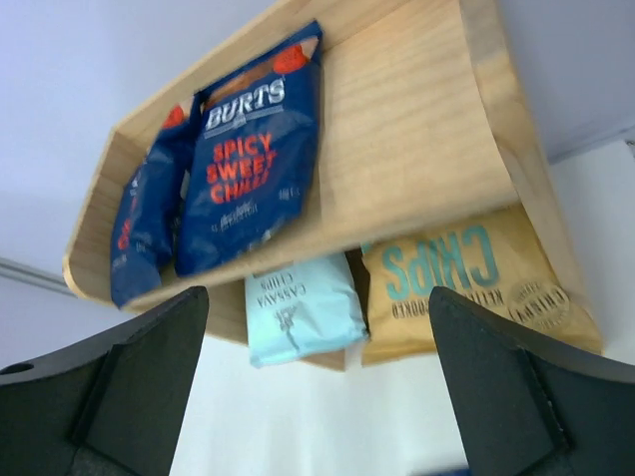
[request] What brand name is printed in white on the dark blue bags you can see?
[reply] Burts
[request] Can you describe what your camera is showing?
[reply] Two dark gripper fingers are in front of a tilted view of a wooden shelf unit holding dark blue, light blue and tan snack bags.
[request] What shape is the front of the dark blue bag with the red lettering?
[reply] It is roughly rectangular, like a puffed-up pillow.
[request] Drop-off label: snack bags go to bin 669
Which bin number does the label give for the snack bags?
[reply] Bin 669
[request] Find how much deeper the spot at pixel [567, 104] is than the shelf seen at [417, 128] in this image.
[reply] around 28 cm
[request] More than 40 cm between the camera and the spot at pixel [100, 72]? Answer yes or no.
[reply] yes
